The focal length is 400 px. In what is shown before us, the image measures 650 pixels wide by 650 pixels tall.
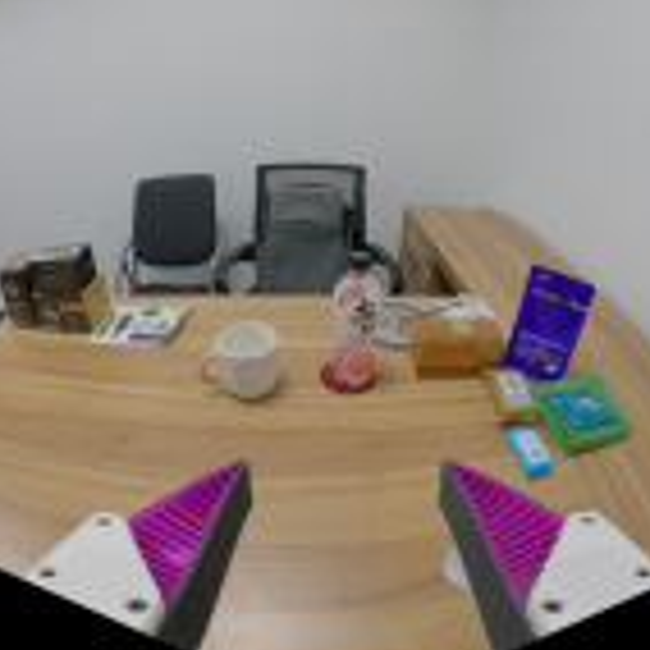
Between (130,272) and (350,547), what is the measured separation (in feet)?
5.644

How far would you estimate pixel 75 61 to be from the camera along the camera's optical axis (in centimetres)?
133.0

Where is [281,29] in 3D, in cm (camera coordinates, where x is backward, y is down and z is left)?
(-140.0, -129.5, 21.4)

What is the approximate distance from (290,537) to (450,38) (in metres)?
1.967

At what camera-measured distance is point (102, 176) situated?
5.534 ft

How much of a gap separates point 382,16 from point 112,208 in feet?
5.253

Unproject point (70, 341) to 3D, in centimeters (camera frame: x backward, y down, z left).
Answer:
(-69.8, 3.4, 52.1)

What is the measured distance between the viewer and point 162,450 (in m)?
0.498

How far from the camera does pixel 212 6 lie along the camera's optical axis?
1.303m

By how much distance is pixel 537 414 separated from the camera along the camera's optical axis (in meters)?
0.535

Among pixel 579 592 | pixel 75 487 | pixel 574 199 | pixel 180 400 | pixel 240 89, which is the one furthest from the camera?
pixel 240 89

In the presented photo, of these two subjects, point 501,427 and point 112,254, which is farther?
point 112,254

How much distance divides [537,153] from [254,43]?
1.285 meters

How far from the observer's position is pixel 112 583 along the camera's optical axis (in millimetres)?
67

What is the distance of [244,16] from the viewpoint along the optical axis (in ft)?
4.423

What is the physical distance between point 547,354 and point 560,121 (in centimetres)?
99.0

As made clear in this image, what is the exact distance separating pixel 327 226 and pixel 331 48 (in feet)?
2.916

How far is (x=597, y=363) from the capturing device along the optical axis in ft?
2.211

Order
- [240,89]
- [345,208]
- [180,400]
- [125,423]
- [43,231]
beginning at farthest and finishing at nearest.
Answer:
[43,231]
[240,89]
[345,208]
[180,400]
[125,423]

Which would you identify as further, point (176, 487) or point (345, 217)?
point (345, 217)

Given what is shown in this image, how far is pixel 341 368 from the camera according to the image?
1.977 feet

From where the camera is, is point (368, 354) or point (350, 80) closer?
point (368, 354)

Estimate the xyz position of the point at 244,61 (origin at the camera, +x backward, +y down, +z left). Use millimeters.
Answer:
(-1471, -1162, 374)
